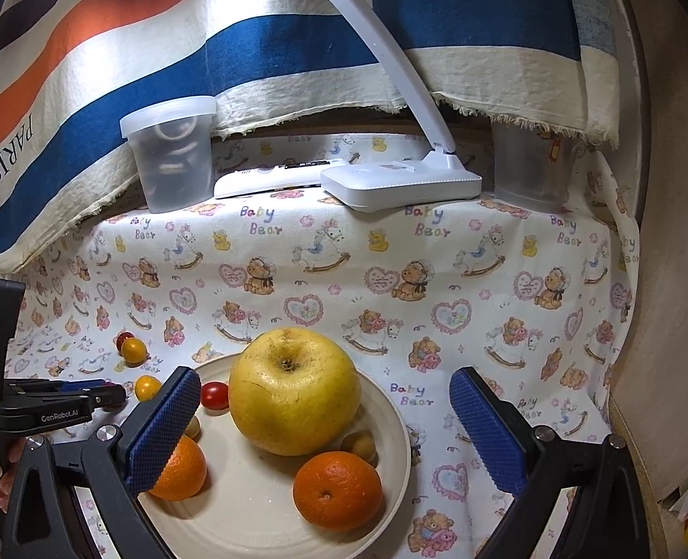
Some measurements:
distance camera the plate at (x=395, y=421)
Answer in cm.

Estimated at 19.0 cm.

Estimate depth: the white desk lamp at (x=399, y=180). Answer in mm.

I'd say 212 mm.

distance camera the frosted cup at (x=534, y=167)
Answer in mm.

I'd estimate 209 mm.

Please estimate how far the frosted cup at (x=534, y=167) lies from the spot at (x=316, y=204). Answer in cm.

It's about 19.2 cm.

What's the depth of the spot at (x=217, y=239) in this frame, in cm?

Roughly 24.3 cm.

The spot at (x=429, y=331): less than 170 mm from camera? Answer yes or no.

No

